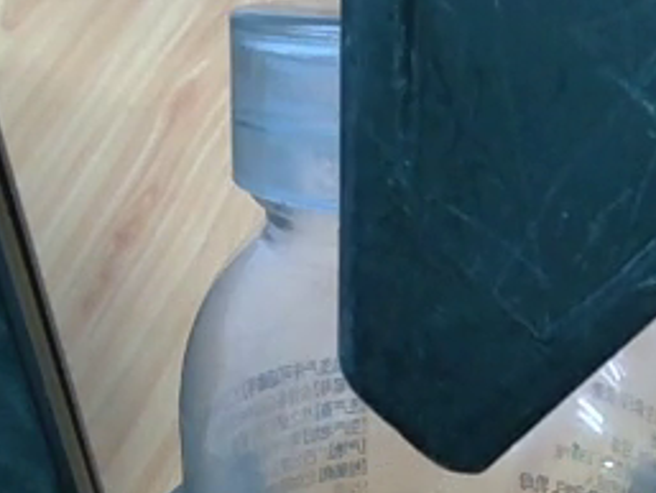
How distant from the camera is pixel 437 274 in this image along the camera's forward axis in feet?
0.242

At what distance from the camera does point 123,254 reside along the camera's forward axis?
0.425 meters

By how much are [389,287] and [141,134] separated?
1.255ft

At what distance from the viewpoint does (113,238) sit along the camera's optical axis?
16.87 inches

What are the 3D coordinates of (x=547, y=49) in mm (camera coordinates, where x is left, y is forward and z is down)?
(-13, 67, -12)

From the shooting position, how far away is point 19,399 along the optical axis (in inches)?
11.83

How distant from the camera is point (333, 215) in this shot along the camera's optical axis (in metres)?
0.091

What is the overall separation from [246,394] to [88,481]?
239mm

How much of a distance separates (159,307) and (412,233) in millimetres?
349

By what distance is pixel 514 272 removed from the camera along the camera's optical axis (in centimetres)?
7.2

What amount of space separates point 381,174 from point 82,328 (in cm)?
35.4

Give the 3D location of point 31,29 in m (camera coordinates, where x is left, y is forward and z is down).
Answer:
(0.118, 0.474, -0.086)

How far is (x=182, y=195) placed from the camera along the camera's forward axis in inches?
17.14

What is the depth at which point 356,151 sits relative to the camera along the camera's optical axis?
0.239ft

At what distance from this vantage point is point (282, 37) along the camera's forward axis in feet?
0.294

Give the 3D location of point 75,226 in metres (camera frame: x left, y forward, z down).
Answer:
(0.093, 0.432, -0.007)
